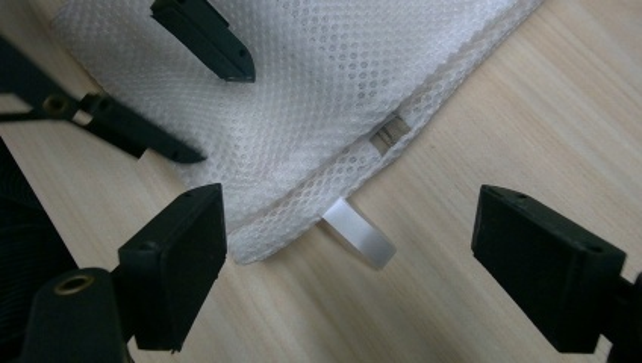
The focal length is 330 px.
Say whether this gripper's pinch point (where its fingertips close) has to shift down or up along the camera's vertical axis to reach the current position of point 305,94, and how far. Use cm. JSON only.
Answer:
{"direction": "up", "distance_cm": 4.4}

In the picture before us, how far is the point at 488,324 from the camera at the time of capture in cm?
12.1

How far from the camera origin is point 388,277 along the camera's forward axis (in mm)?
128

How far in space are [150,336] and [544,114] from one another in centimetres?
15.3

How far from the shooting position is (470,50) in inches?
5.36

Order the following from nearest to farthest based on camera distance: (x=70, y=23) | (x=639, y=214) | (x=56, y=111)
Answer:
(x=56, y=111) → (x=639, y=214) → (x=70, y=23)

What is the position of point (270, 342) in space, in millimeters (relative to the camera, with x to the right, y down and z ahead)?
(-19, 63, 128)

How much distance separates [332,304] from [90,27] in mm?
163

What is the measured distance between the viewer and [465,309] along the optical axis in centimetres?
12.3

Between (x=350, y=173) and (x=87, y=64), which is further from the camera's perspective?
(x=87, y=64)

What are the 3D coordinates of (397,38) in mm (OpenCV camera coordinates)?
(32, -59, 133)

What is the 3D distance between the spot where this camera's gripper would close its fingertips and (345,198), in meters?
0.017

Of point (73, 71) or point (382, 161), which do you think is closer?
point (382, 161)

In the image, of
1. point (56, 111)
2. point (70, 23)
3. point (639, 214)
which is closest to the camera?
point (56, 111)

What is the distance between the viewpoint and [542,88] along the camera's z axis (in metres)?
0.133

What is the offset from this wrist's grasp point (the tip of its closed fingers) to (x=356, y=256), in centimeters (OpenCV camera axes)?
(0.6, 2.1, 1.8)

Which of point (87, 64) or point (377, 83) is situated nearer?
point (377, 83)

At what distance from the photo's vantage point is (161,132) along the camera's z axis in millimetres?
124

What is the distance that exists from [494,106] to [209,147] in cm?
12.0

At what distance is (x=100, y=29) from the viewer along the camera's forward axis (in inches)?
5.87

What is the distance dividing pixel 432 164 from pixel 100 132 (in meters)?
0.125

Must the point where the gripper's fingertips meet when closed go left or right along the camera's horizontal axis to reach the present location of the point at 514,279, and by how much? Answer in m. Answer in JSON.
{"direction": "right", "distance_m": 0.037}

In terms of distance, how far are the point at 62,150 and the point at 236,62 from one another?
96mm

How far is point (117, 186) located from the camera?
5.76 inches

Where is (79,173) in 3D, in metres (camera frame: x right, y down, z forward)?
(-0.110, -0.004, 0.149)

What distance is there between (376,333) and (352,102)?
90 mm

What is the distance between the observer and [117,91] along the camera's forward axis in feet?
0.493
